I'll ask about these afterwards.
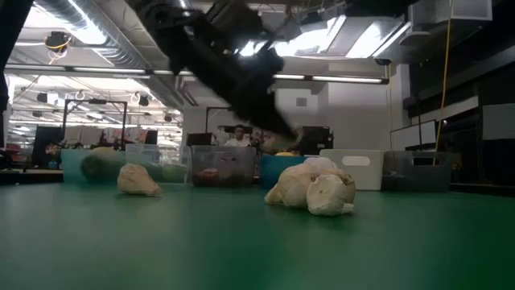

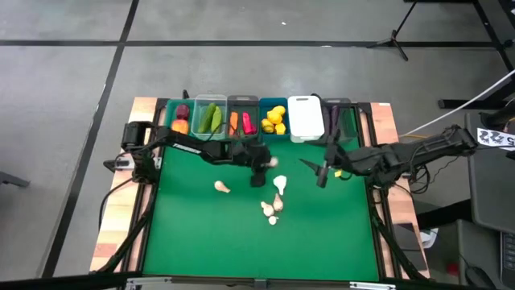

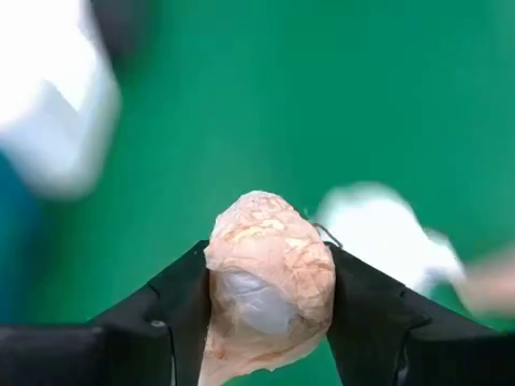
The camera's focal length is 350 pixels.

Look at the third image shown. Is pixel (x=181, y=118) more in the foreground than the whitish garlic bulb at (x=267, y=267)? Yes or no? No.
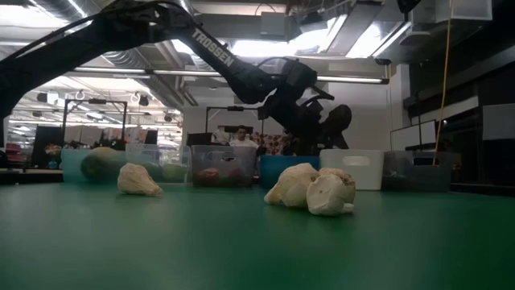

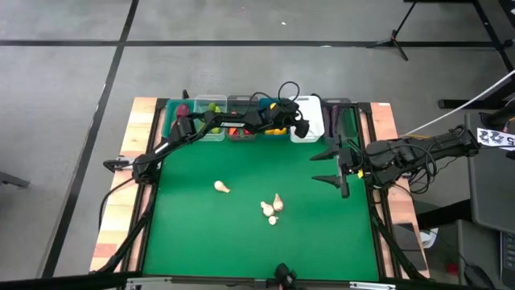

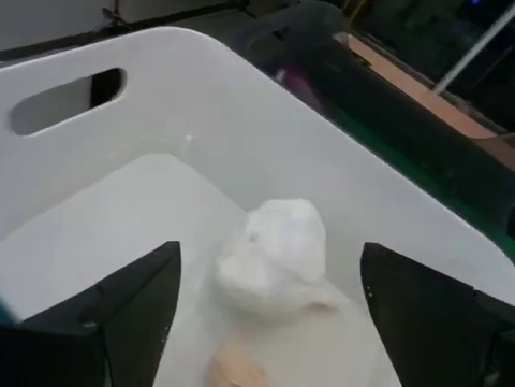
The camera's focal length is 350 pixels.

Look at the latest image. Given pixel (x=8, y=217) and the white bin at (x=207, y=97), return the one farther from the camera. The white bin at (x=207, y=97).
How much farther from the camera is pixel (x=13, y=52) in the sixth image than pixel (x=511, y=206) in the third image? 114.5 cm.
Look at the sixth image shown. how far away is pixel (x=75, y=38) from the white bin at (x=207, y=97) 171.7 cm.
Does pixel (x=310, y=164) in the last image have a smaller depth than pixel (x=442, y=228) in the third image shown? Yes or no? Yes.
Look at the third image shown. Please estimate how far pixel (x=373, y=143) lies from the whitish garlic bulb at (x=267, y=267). 18.0 cm.
